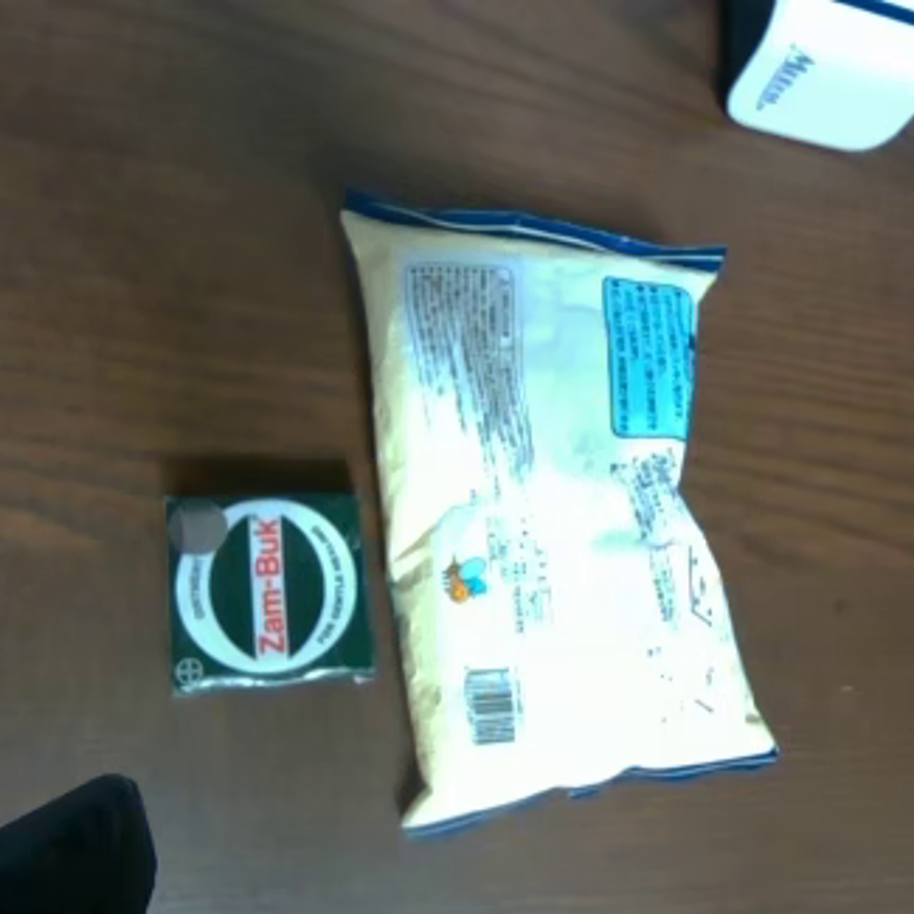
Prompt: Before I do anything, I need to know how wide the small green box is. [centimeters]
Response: 5.9 cm.

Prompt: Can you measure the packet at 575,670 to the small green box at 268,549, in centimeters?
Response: 10.7 cm.

